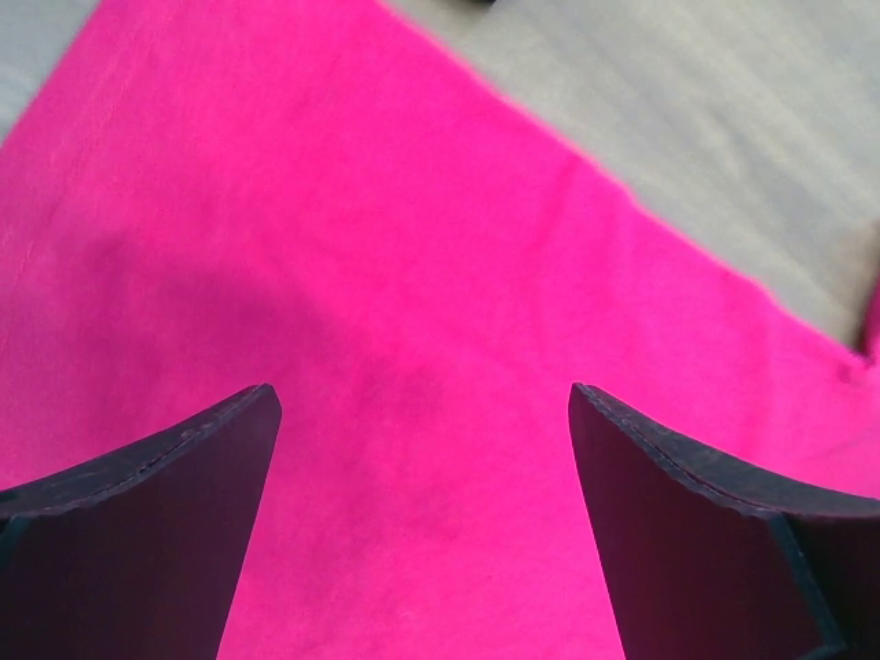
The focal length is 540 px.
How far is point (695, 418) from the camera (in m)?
0.30
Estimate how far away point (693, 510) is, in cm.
7.7
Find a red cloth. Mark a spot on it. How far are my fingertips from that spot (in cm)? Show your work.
Where the fingertips would meet: pixel (422, 396), depth ~ 14.9 cm
Red cloth: pixel (255, 191), depth ~ 20.7 cm
Ahead = object depth - fingertip depth = 20.7 - 14.9 = 5.8 cm
Right of the fingertips ~ -6.7 cm
Down from the fingertips ~ -7.3 cm
Distance = sqrt(ahead**2 + right**2 + down**2) = sqrt(5.8**2 + (-6.7)**2 + (-7.3)**2) = 11.5 cm
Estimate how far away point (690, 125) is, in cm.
28.3
